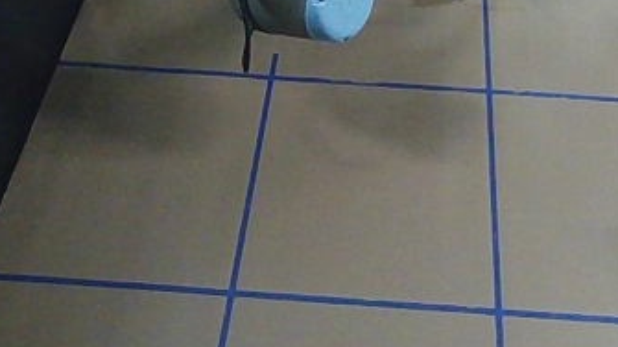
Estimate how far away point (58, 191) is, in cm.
111.7
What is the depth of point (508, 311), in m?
1.005
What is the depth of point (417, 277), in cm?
103.2
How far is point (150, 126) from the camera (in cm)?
118.8
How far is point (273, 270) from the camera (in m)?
1.039
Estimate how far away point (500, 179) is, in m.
1.132
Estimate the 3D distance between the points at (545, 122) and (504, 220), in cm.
20.9
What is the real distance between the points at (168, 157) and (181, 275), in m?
0.214
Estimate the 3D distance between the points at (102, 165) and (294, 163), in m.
0.323
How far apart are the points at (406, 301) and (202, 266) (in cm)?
31.5
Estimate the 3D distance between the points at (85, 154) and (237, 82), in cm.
28.4
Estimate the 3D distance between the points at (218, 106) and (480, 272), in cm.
53.4
